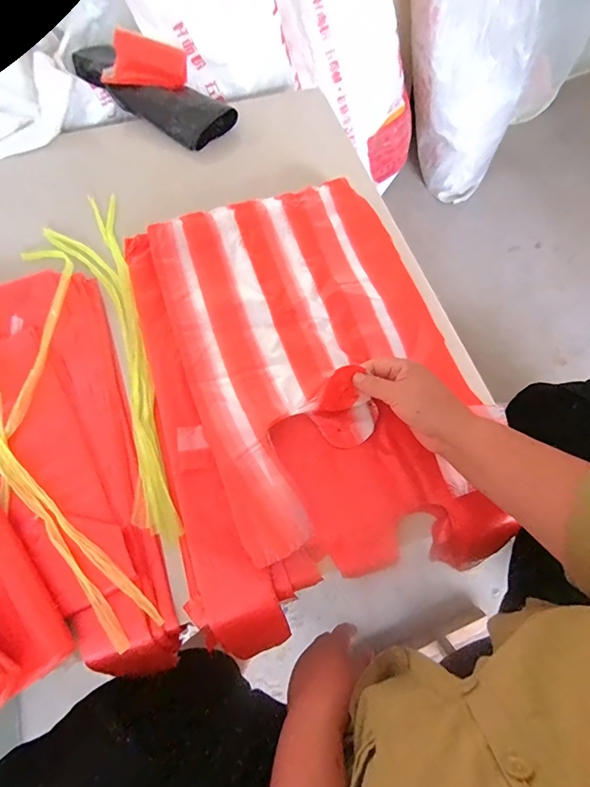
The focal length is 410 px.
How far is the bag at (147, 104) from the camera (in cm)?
73.0
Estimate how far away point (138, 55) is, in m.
0.68
